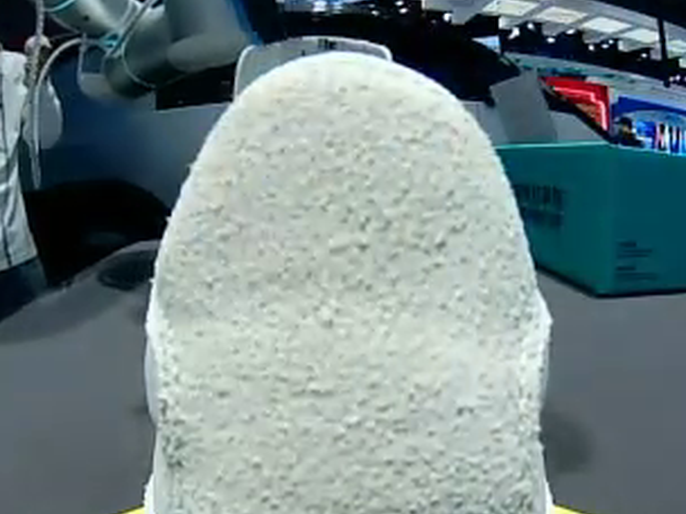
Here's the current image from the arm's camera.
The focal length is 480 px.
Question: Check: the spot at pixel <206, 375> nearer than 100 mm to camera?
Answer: Yes.

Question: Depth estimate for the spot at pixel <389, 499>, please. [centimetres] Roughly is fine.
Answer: 6 cm.

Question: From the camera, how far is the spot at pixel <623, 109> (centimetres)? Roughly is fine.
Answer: 599 cm.

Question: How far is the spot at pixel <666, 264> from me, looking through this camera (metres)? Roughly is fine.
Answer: 0.39 m.

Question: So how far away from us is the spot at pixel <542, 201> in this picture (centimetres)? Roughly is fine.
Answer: 50 cm.

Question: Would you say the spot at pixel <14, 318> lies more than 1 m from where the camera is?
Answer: No.

